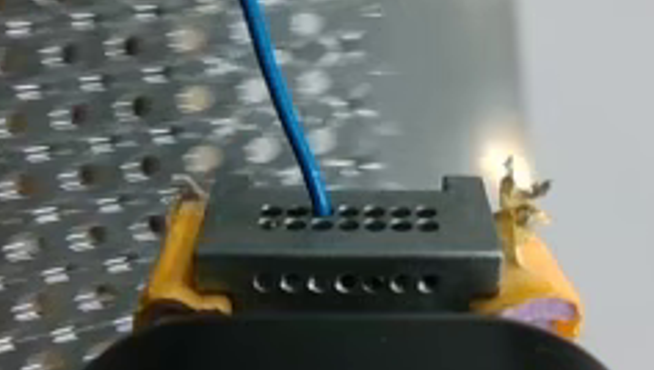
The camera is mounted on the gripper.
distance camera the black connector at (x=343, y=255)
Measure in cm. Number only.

11.5

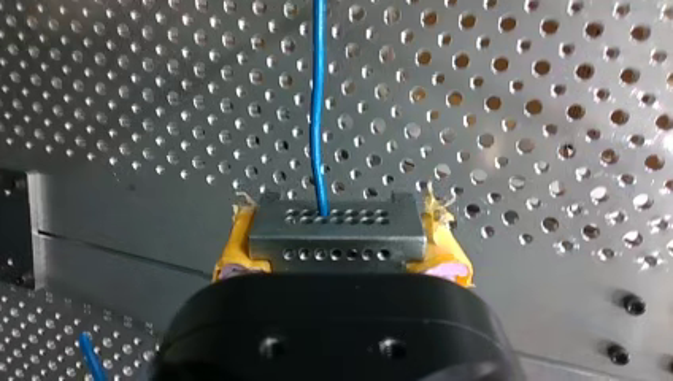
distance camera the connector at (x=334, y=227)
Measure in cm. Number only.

11.9

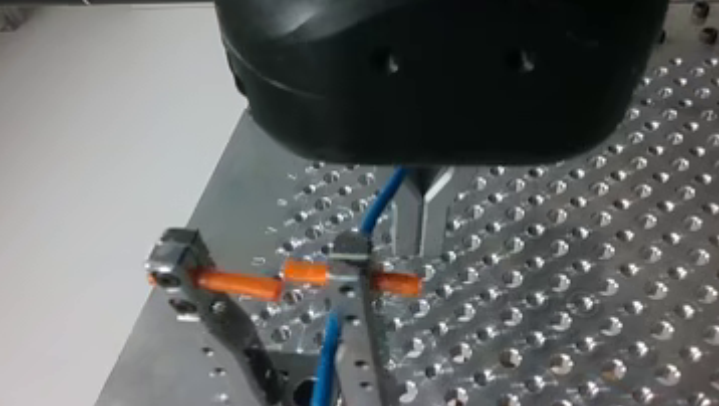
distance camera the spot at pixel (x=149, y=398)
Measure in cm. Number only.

26.5

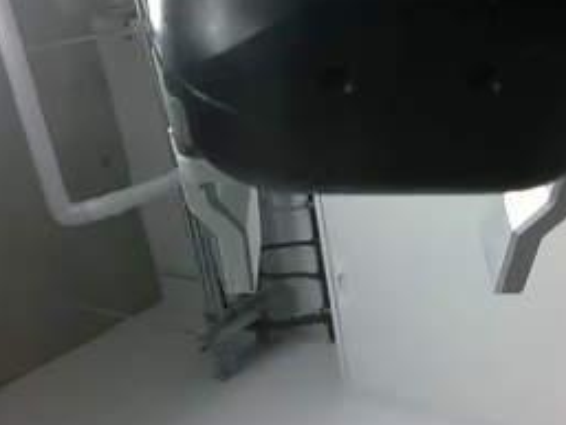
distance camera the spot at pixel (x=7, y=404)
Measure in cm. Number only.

220.6

